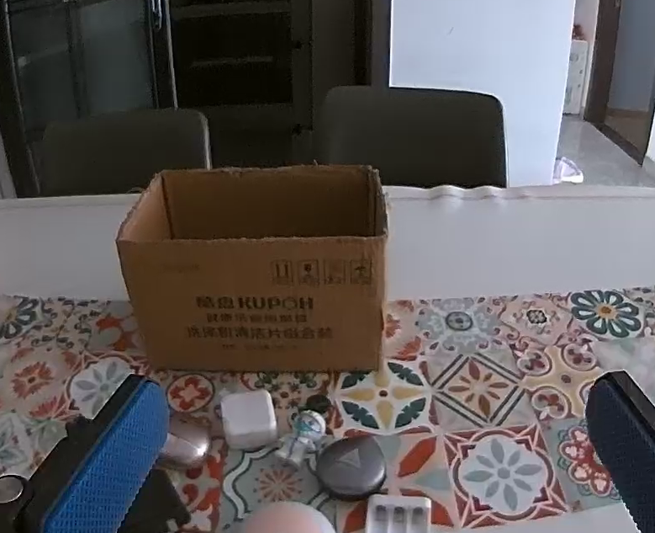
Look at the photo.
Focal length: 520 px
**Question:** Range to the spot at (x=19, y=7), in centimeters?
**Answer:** Approximately 147.8 centimeters.

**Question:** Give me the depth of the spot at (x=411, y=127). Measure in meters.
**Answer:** Approximately 0.959 meters.

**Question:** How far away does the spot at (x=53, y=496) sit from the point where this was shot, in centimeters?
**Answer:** Approximately 7.2 centimeters.

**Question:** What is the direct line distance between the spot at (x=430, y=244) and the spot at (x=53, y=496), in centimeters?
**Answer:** Approximately 64.3 centimeters.

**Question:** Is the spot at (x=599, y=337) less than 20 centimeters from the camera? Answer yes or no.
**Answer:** No.

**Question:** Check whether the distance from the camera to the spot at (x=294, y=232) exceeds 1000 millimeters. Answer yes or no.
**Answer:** No.

